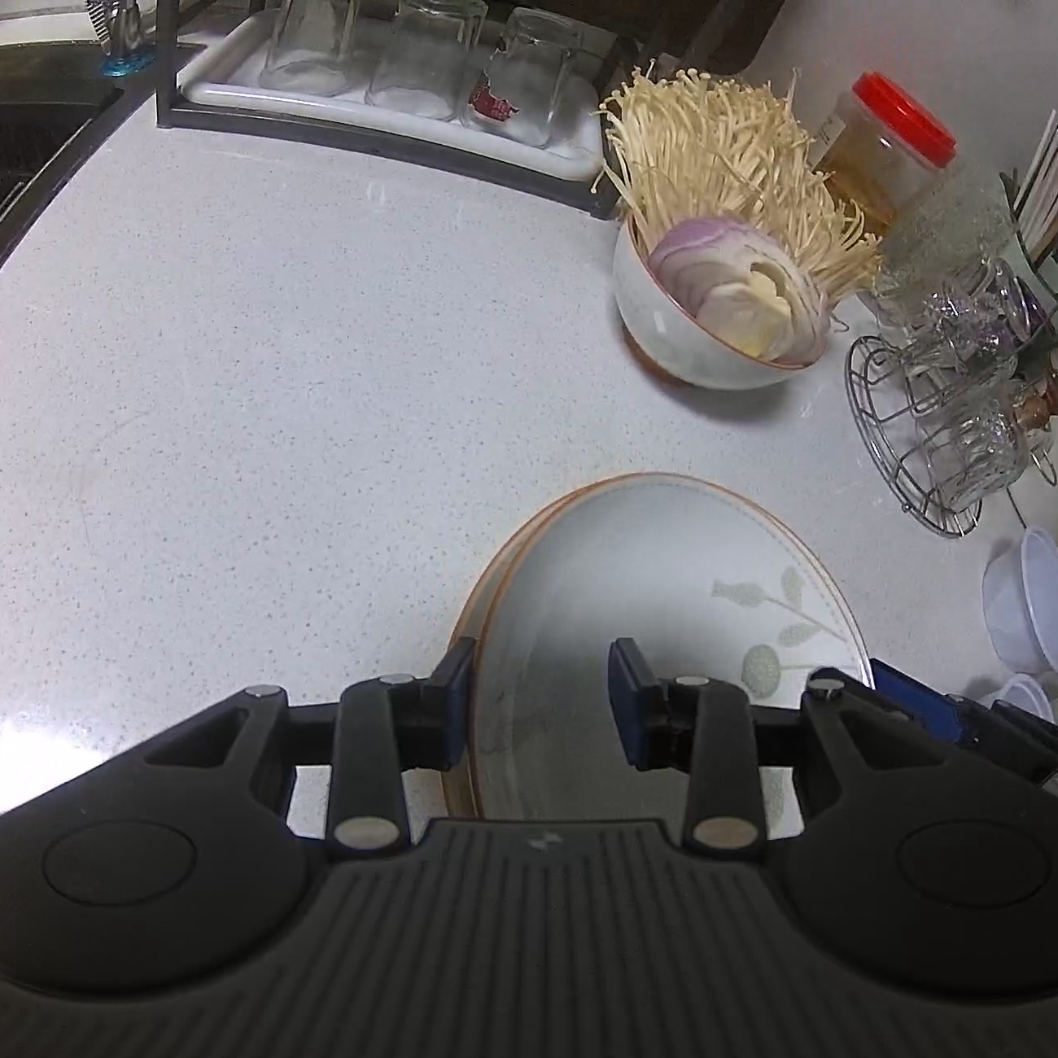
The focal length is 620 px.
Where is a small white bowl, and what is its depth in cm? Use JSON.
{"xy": [664, 332], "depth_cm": 25.9}
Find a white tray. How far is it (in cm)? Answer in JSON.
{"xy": [221, 75], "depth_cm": 27.5}
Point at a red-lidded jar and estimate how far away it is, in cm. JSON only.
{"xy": [881, 148], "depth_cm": 33.2}
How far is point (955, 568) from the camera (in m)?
0.369
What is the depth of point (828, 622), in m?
0.199
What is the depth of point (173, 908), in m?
0.042
